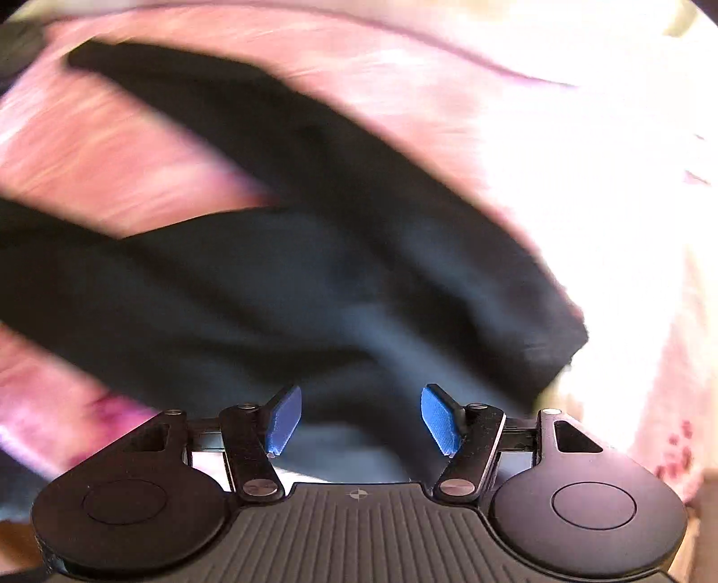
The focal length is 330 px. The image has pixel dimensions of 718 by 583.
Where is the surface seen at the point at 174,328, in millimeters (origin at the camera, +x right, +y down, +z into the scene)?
(-171, 17, 290)

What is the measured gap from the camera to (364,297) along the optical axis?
340 millimetres

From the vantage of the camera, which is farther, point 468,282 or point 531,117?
point 531,117

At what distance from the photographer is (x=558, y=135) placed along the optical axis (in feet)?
1.780

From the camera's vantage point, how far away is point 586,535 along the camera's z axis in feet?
0.120

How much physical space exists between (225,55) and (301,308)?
0.449 metres

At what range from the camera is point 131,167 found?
31.2 cm

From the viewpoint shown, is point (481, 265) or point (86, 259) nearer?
point (86, 259)

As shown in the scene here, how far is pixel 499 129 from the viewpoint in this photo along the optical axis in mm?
484

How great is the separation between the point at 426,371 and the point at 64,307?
1.313 ft

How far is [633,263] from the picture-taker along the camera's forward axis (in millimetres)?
479

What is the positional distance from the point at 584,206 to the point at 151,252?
67.4cm

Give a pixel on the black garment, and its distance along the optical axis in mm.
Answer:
(278, 277), 324 mm

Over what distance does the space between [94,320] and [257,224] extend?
20.3 centimetres

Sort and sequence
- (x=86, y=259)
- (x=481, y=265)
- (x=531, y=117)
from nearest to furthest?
1. (x=86, y=259)
2. (x=481, y=265)
3. (x=531, y=117)

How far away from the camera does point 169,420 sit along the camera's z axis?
0.268ft

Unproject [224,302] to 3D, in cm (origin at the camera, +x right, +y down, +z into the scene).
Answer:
(-12.3, -0.8, 30.7)

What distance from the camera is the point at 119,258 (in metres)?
0.290
